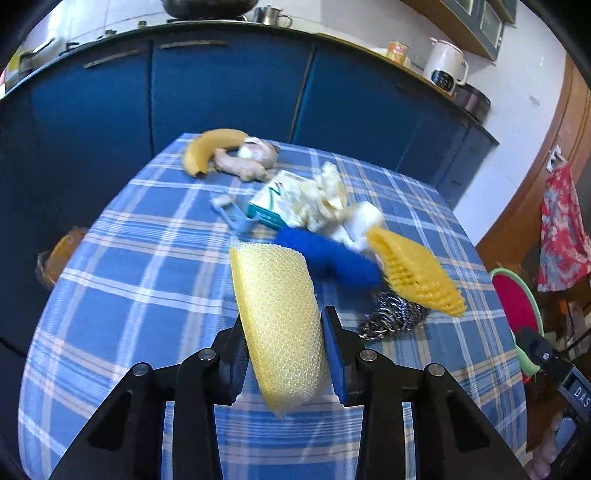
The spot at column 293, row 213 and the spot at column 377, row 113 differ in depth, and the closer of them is the spot at column 293, row 213.
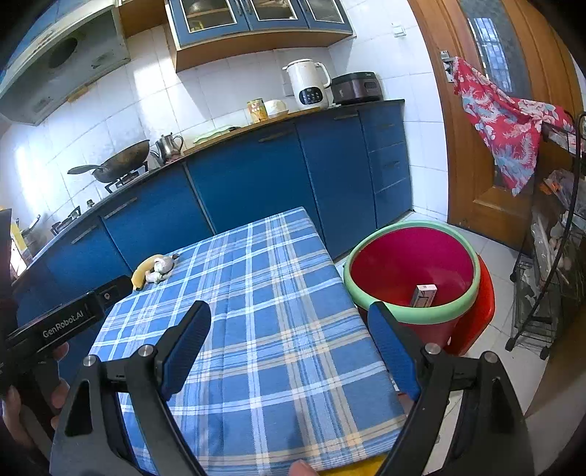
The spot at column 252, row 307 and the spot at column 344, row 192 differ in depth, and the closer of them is the spot at column 252, row 307.
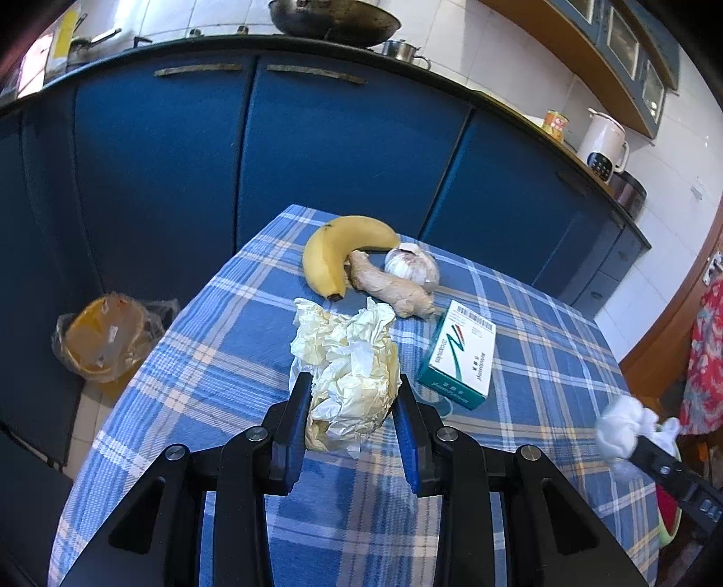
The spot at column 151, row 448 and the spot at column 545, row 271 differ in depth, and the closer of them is the spot at column 151, row 448.
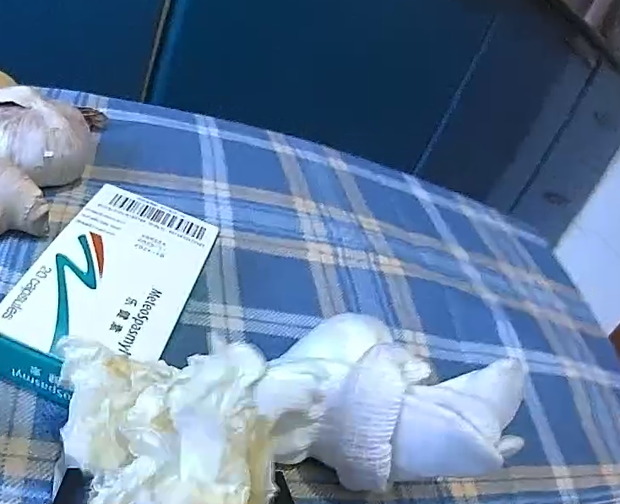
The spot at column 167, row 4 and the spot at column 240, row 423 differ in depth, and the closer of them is the spot at column 240, row 423.
